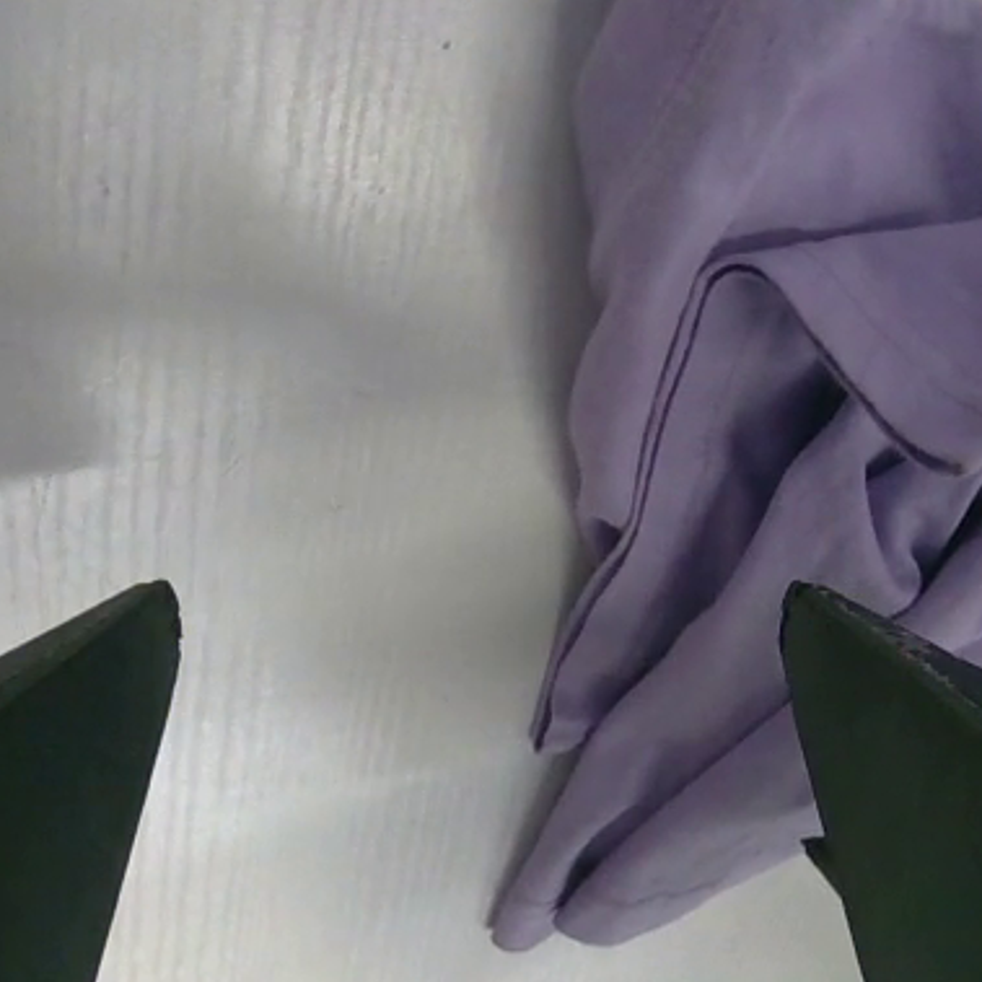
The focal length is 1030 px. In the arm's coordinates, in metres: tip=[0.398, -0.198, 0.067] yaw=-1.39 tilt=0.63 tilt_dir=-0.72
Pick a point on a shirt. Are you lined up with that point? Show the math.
Shirt: pixel (871, 397)
Spot straight below the gripper: (326, 462)
Error right in the picture: about 0.083 m
Error up in the picture: about 0.014 m
Picture right, in the arm's axes = (cos(yaw), sin(yaw)) = (cos(-1.39), sin(-1.39)) = (0.180, -0.984)
Picture up, in the arm's axes = (-sin(yaw), cos(yaw)) = (0.984, 0.180)
Move = error right * picture right + error up * picture up = 0.083 * (0.180, -0.984) + 0.014 * (0.984, 0.180) = (0.029, -0.079) m
Goal = tip + move = (0.398, -0.198) + (0.029, -0.079) = (0.427, -0.277) m
Distance to move = sqrt(0.029^2 + (-0.079)^2) = 0.084 m
Lined up (within 0.02 m)? 0.084 >= 0.02, so no
